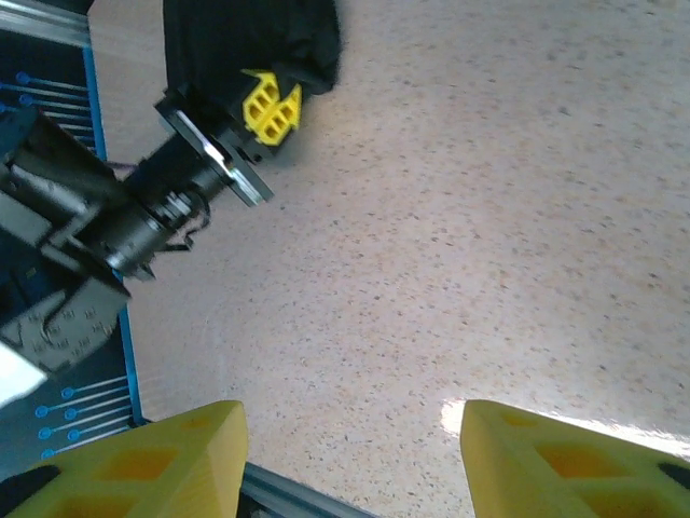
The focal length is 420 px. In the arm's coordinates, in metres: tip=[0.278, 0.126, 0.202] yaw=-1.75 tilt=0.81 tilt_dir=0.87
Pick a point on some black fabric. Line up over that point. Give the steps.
Black fabric: pixel (235, 40)
Where the gripper would land: (586, 301)
Gap right in the image ≈ -0.251 m
Gap up in the image ≈ 0.198 m
Image right, in the arm's axes = (cos(yaw), sin(yaw)) = (cos(-1.75), sin(-1.75)) = (-0.178, -0.984)
Image up, in the arm's axes = (-sin(yaw), cos(yaw)) = (0.984, -0.178)
Move = gap right × image right + gap up × image up = -0.251 × (-0.178, -0.984) + 0.198 × (0.984, -0.178) = (0.240, 0.212) m
Target = tip + move = (0.278, 0.126) + (0.240, 0.212) = (0.518, 0.338) m
Length of the move = √(0.240² + 0.212²) = 0.320 m
Already lined up (within 0.02 m)? 0.320 ≥ 0.02, so no
